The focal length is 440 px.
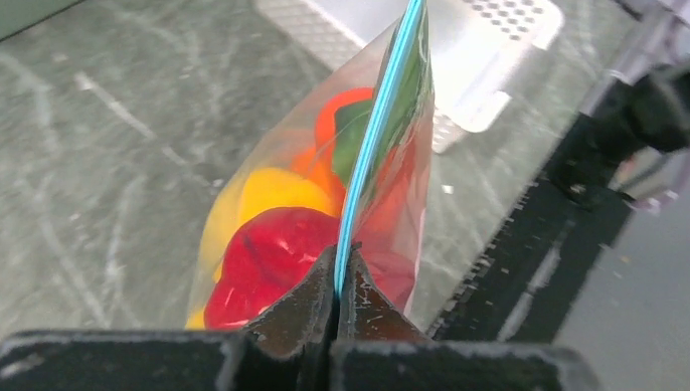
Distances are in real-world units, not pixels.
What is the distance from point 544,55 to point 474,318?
1.193ft

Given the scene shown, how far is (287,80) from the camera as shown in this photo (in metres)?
0.48

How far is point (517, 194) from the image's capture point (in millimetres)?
498

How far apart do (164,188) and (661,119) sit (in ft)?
1.60

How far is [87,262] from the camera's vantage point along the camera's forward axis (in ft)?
1.28

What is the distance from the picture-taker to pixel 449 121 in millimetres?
423

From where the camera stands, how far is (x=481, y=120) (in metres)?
0.41

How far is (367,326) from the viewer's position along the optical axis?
8.2 centimetres

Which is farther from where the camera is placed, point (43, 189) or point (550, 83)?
point (550, 83)

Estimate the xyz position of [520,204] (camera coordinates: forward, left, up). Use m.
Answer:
(0.493, -0.203, -0.010)

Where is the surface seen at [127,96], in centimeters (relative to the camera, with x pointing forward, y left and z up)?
(44.2, 21.7, 9.8)

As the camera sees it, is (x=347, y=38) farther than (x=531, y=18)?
No

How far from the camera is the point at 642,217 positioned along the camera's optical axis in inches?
20.47

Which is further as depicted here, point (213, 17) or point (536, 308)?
point (213, 17)

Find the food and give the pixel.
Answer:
(271,257)

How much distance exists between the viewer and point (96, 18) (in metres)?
0.46

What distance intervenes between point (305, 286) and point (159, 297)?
1.095 feet

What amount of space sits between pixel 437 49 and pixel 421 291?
295mm

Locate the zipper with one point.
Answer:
(376, 120)
